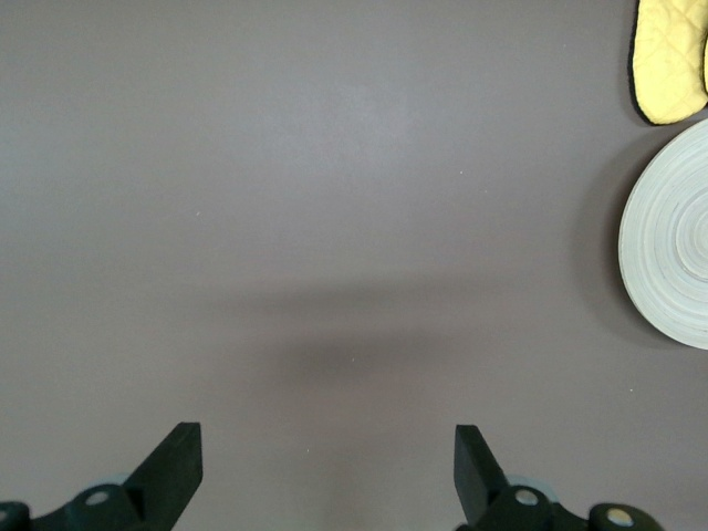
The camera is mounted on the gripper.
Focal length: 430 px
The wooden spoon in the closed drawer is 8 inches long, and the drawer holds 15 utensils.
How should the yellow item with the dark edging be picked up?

Pinch the fabric gently by its edge.

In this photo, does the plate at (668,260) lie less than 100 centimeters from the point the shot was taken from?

yes

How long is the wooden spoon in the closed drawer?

The wooden spoon is 8 inches long.

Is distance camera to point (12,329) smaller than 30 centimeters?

no

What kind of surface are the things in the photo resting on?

They are resting on a plain, smooth grey surface.

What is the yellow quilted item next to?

It is next to a round, pale object with a pattern of rings.

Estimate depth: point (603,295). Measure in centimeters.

56.2 centimeters

